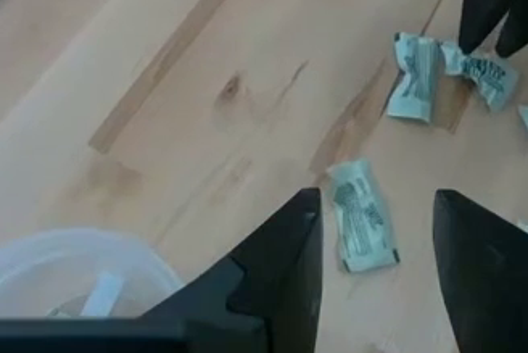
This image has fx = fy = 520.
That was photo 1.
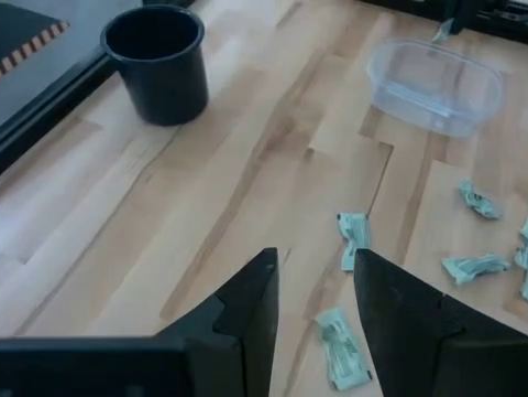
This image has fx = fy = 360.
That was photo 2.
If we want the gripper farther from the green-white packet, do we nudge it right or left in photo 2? left
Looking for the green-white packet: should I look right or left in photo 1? right
